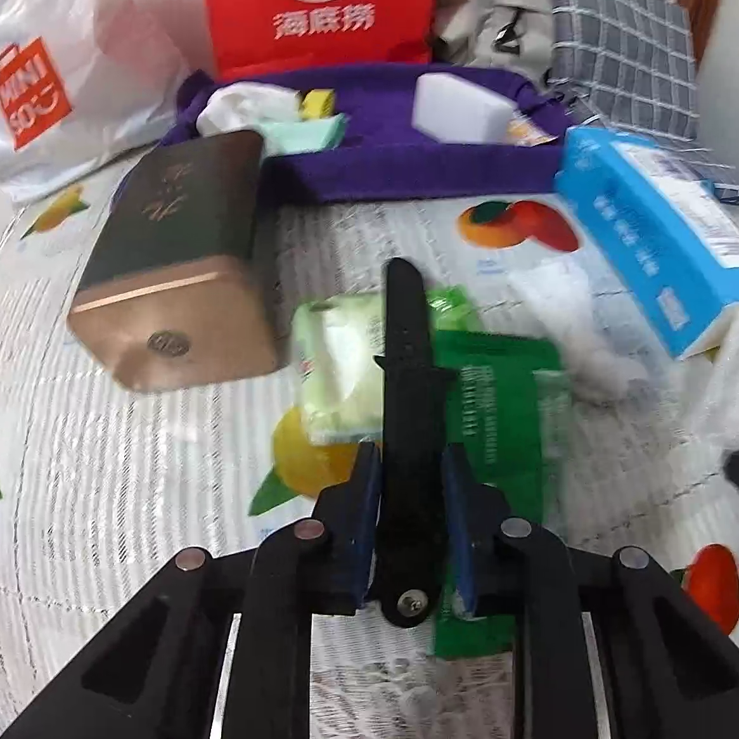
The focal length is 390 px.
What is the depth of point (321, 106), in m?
0.261
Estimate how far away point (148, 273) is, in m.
0.112
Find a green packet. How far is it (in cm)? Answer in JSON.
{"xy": [499, 423], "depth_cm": 13.3}
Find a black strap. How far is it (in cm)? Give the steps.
Pixel: (410, 397)
Edge pixels: (383, 442), (446, 444)
Span in pixels = sqrt((446 - 383)**2 + (444 - 442)**2) = 63 px
True span ~ 2.0 cm
Distance from the camera = focal length * true span / span in pixels = 390 * 2.0 / 63 = 12.4 cm
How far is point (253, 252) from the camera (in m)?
0.133
